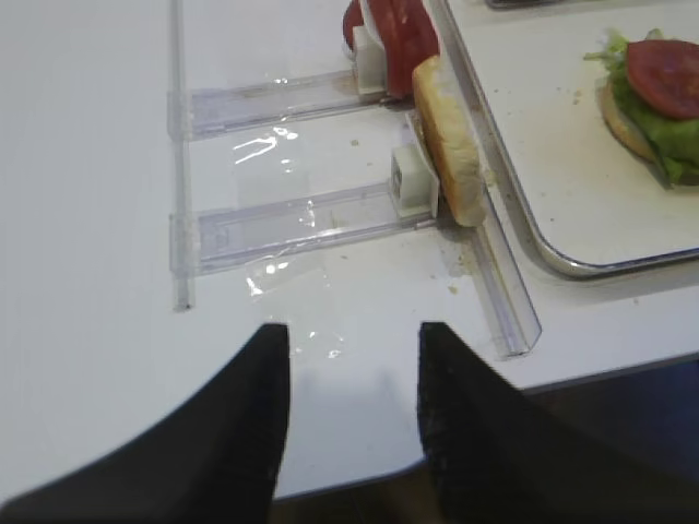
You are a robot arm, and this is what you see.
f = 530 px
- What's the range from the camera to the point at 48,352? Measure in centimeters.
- It's about 28.8cm away.
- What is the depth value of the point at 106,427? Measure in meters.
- 0.267m.
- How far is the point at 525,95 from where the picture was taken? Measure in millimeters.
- 360mm or so.
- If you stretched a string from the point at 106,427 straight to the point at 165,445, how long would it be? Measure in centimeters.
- Estimated: 23.0cm.
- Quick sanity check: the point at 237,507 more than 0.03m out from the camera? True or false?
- True
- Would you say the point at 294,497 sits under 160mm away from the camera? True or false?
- False
